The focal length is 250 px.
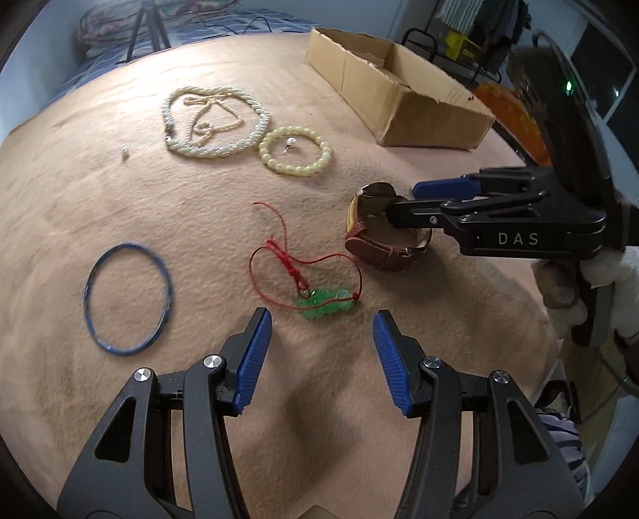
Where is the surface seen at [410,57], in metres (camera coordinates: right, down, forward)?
(0.157, -0.339, 0.306)

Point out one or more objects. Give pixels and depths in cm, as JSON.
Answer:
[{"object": "tan fleece blanket", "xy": [120, 199], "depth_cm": 14.8}]

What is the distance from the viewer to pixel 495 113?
3.720ft

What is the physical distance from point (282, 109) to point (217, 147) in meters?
0.097

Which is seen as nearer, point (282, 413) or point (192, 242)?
point (282, 413)

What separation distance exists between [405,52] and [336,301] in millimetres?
441

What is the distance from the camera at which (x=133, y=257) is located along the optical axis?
13.2 cm

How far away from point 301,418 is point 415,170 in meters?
0.234

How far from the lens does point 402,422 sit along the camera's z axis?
0.119 m

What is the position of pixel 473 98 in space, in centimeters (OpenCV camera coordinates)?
(21.1, -21.2, 24.0)

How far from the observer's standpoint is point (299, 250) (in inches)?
6.26

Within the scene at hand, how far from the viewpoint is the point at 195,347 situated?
0.119 metres

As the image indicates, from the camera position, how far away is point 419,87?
1.037 feet

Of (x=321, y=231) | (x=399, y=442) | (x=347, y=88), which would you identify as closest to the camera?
(x=399, y=442)

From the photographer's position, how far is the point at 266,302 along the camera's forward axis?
139 mm

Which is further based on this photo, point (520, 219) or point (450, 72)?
point (450, 72)

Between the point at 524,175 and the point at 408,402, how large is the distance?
7.03 inches

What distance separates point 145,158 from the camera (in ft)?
0.562
